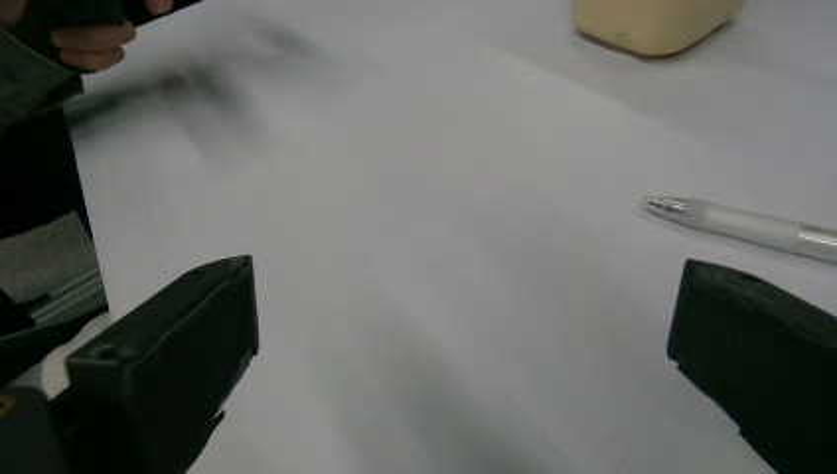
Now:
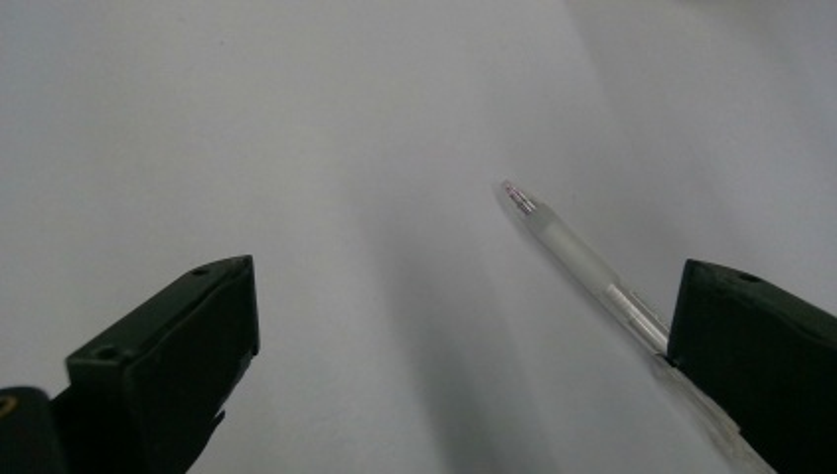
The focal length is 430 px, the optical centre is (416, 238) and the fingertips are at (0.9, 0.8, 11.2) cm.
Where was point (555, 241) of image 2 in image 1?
[719, 222]
